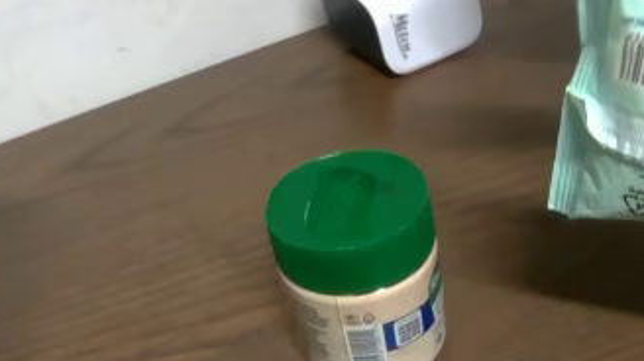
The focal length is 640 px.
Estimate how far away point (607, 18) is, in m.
0.186
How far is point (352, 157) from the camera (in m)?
0.273
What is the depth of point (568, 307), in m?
0.286
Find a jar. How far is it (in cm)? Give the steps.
Location: (350, 218)
Endpoints: (284, 284), (437, 255)
Apparent span = √((437 - 284)² + (284 - 255)²) = 156 px
Actual span ≈ 6.1 cm
Distance = focal length · actual span / apparent span = 640 · 6.1 / 156 = 25.0 cm
